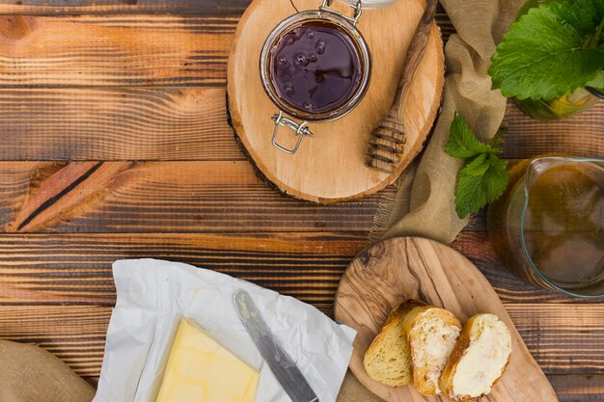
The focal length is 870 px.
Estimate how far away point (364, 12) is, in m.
0.927
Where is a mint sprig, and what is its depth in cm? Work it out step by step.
Position in the image: (476, 169)
Edge pixels: (456, 112), (483, 205)
Size in pixels = √((483 − 456)² + (205 − 112)²) = 97 px
Actual size ≈ 10.9 cm
Depth = focal length × actual size / size in pixels = 870 × 10.9 / 97 = 97.8 cm
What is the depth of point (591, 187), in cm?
94.8
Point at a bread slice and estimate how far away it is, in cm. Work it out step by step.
Position in the image: (430, 344)
Edge pixels: (426, 394), (433, 306)
Size in pixels = √((433 − 426)² + (394 − 306)²) = 88 px
Actual size ≈ 9.8 cm
Depth = focal length × actual size / size in pixels = 870 × 9.8 / 88 = 96.9 cm
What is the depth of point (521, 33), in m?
0.769
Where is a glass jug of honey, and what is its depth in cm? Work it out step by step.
Position in the image: (553, 225)
Edge pixels: (545, 157), (562, 292)
Size in pixels = √((562 − 545)² + (292 − 157)²) = 136 px
Actual size ≈ 14.9 cm
Depth = focal length × actual size / size in pixels = 870 × 14.9 / 136 = 95.3 cm
